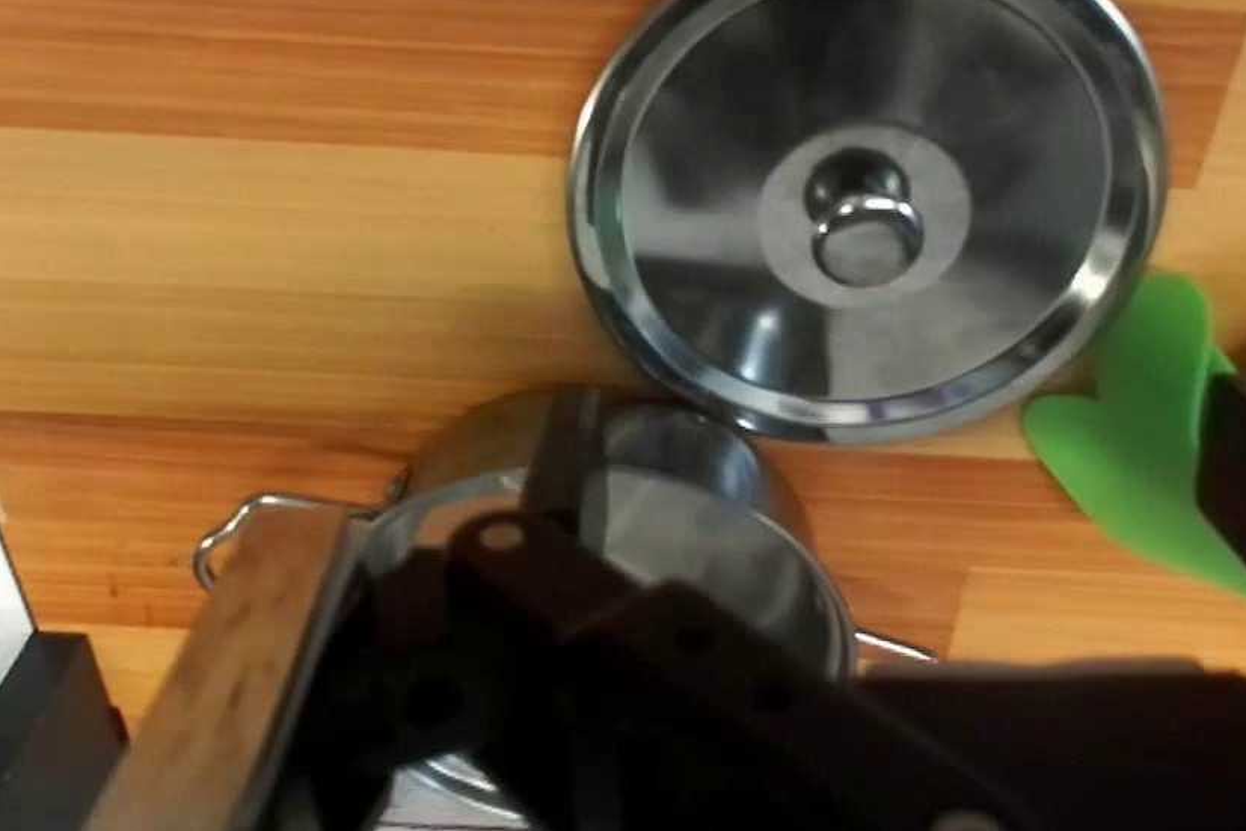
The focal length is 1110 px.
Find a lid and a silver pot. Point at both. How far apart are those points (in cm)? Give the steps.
Lid: pixel (865, 180), depth ~ 18.2 cm
Silver pot: pixel (703, 527), depth ~ 19.6 cm
Gap across the image ~ 6.6 cm
Depth gap = 19.6 - 18.2 = 1.4 cm
Straight-line distance = sqrt(gap across the image**2 + depth gap**2) = sqrt(6.6**2 + 1.4**2) = 6.7 cm
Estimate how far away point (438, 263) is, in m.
0.194
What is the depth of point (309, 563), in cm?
10.6
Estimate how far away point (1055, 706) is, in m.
0.092
